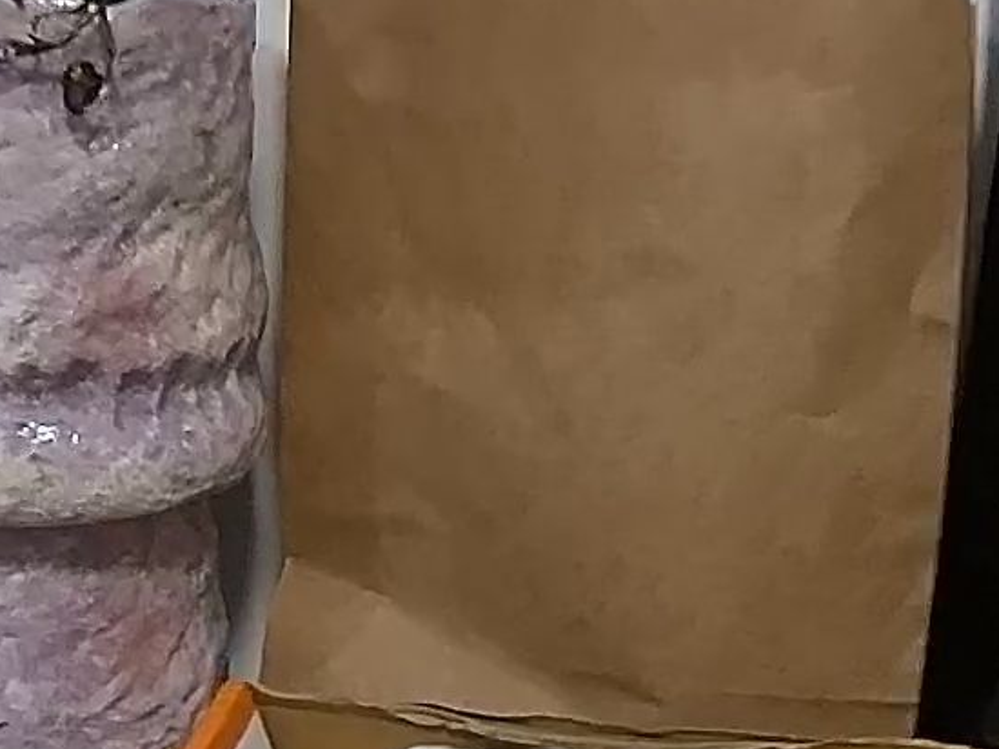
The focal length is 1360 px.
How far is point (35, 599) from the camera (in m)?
0.40
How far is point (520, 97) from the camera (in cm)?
38.2
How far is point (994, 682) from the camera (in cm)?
35.1
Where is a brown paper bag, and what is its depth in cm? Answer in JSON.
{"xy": [622, 211], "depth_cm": 37.9}
